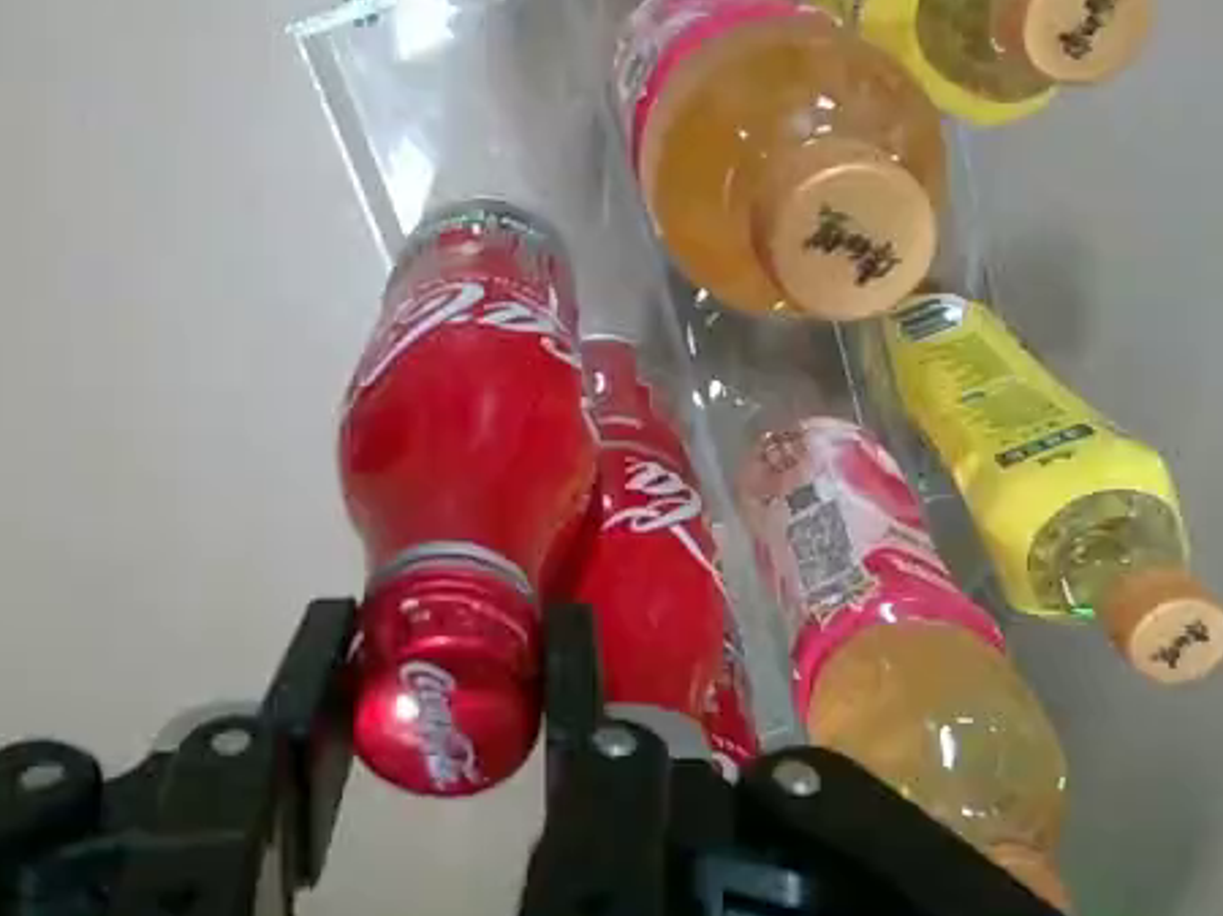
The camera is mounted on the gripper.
1. Tell me how wide the cap at (841, 216) is. In cm, please.
3.2 cm
2. Along the viewing direction, how far away is the cap at (841, 216), in cm?
18.0 cm
